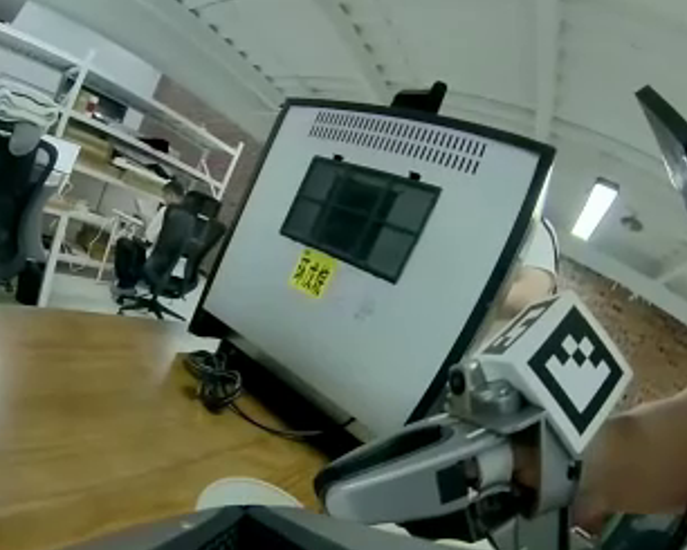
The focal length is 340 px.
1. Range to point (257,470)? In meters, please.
0.334
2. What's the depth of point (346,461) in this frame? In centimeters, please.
20.3
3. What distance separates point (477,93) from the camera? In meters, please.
2.911
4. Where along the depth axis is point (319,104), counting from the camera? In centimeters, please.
55.8
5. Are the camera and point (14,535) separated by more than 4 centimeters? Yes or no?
Yes
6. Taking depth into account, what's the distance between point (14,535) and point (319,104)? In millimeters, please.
655
